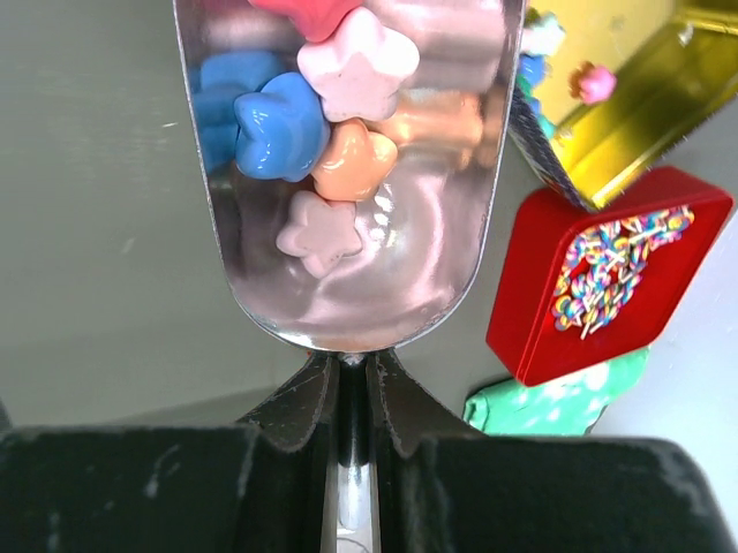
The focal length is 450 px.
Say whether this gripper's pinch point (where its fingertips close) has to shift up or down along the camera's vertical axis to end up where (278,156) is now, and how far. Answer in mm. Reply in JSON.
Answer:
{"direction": "up", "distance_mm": 48}

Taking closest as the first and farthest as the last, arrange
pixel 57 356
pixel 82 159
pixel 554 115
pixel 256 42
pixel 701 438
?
pixel 256 42
pixel 82 159
pixel 57 356
pixel 554 115
pixel 701 438

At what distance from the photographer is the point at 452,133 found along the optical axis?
0.104 m

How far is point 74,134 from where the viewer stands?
225 mm

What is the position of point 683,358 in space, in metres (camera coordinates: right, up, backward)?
(0.411, -0.103, -0.583)

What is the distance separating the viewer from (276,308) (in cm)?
11.5

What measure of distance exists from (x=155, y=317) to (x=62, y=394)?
0.088 meters

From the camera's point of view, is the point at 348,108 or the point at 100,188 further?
the point at 100,188

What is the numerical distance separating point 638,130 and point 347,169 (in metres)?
0.302

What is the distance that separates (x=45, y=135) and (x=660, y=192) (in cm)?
42.4

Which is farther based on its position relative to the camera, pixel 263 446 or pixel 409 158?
pixel 409 158

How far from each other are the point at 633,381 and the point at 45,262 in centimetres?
63.2

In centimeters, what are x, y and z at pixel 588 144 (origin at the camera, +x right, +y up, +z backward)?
(16.4, 10.2, -33.6)

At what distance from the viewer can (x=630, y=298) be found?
0.497 metres

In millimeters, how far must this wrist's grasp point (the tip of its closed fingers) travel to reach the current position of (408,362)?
298

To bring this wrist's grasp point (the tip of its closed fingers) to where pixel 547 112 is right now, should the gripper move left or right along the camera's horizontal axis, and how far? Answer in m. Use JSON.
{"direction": "right", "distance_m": 0.130}

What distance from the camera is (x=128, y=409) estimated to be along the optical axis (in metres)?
0.339

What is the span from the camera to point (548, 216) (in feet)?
1.140

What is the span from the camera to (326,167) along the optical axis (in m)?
0.108

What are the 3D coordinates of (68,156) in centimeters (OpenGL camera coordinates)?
(-15.4, 6.4, -22.9)

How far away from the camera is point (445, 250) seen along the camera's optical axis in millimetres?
115

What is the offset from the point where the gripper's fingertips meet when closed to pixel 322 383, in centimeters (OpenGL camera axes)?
(-0.6, -0.2, 5.1)

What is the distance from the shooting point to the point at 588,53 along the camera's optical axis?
0.998ft

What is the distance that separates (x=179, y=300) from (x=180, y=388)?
0.279 feet

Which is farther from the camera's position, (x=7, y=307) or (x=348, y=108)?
(x=7, y=307)

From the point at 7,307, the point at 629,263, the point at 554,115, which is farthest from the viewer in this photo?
the point at 629,263

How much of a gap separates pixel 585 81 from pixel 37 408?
1.448 feet
